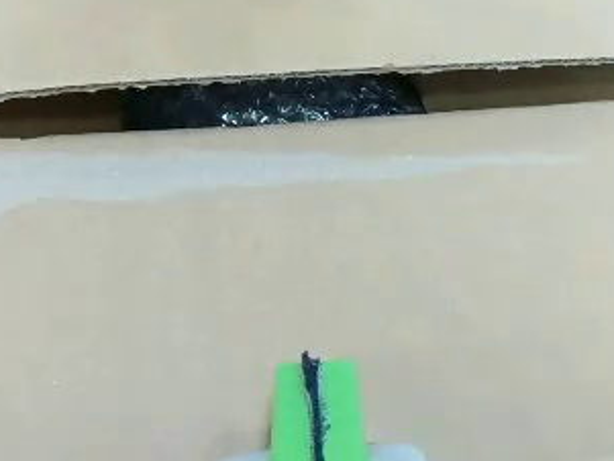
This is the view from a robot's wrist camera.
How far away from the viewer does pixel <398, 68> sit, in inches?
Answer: That's 8.5 in.
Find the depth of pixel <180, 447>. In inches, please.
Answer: Pixel <180, 447> sits about 6.1 in away.
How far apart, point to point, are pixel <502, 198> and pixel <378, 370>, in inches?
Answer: I get 2.7 in.
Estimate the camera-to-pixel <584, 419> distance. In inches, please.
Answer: It's 6.7 in away.
